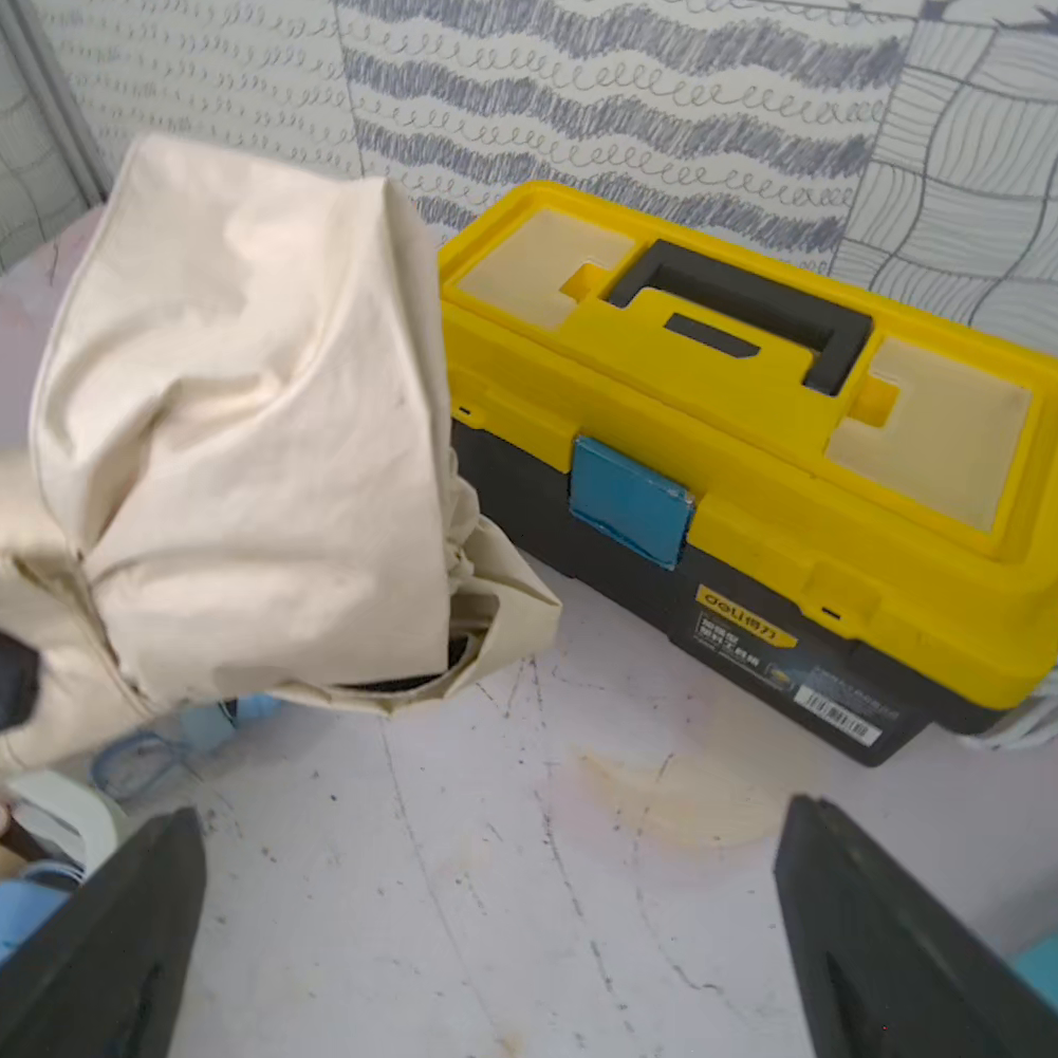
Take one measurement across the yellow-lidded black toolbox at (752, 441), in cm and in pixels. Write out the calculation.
Real span ≈ 21.2 cm
Opposite edges: (680, 644), (812, 275)
Apparent span = √((812 - 680)² + (644 - 275)²) = 392 px
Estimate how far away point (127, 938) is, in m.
0.08
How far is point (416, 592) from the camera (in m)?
0.15
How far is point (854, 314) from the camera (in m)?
0.38
